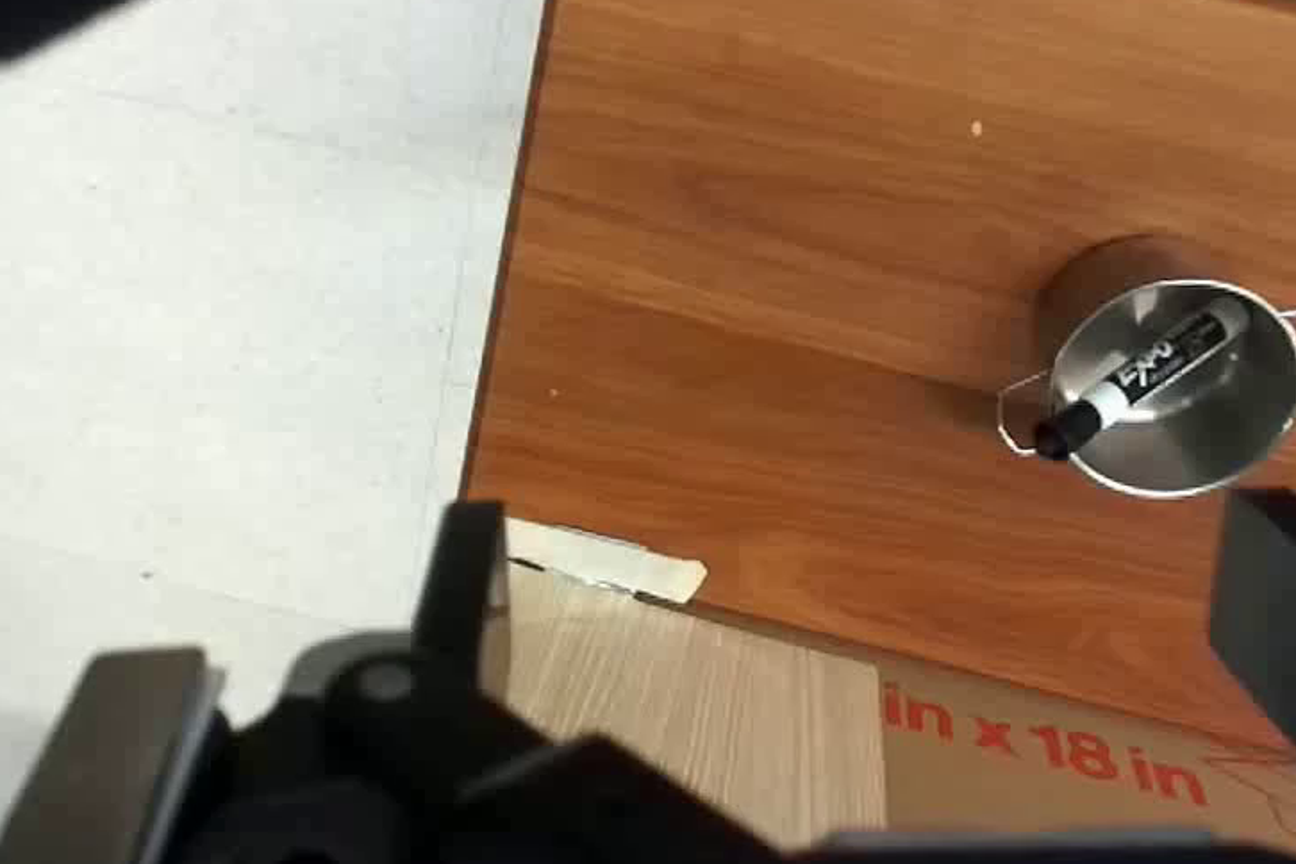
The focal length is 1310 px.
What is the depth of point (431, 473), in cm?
165.0
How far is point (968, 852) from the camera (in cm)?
9.9
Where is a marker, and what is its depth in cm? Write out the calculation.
Location: (1214, 329)
Edges: (1038, 449), (1241, 307)
Size in the image = sqrt((1241 - 1038)^2 + (449 - 307)^2) = 248 px
True size ≈ 11.2 cm
Distance = focal length * true size / size in the image = 1310 * 11.2 / 248 = 59.2 cm
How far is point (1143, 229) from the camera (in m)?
0.57
